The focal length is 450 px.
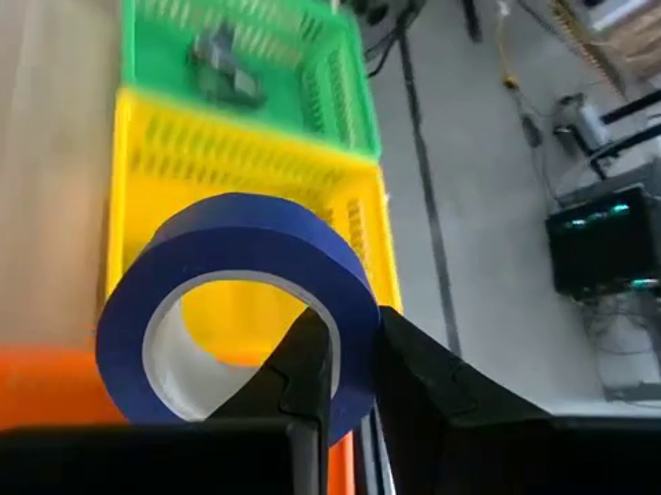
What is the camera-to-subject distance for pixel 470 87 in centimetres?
246.0

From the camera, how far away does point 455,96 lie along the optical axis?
2310 millimetres

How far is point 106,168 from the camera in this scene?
225 mm

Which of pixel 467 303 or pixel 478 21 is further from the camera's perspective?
pixel 478 21

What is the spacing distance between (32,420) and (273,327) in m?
0.126

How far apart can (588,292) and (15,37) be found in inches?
102.48

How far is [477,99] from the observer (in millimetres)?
2465

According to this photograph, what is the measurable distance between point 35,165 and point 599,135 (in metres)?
3.491

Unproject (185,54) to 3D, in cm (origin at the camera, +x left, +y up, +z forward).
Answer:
(9.0, 12.0, 27.2)

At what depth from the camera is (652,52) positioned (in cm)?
395.1

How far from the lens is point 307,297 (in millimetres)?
93

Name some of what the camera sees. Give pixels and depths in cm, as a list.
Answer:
- green basket [236, 69]: 27.3 cm
- blue tape roll [230, 241]: 8.8 cm

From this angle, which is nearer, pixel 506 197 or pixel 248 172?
pixel 248 172

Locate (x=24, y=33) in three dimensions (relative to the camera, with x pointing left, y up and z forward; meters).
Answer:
(0.155, 0.108, 0.218)

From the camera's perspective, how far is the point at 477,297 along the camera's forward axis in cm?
192.3

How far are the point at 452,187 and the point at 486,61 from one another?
44.36 inches

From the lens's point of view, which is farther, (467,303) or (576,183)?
(576,183)

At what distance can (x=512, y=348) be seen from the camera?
1.989 metres
